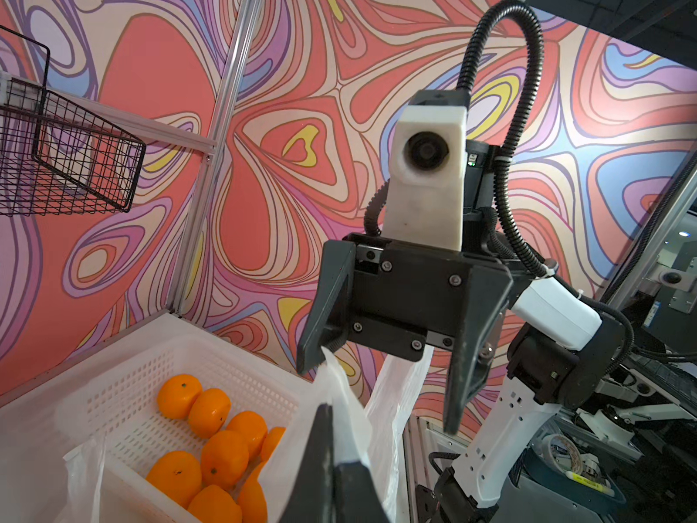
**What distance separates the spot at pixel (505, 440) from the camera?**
45.4 centimeters

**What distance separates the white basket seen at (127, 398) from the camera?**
46.6 centimeters

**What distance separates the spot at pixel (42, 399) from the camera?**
46.0 centimeters

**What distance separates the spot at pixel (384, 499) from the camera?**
16.8 centimeters

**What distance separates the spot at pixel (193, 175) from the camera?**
72.9 centimeters

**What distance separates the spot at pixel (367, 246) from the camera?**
19.3 centimeters

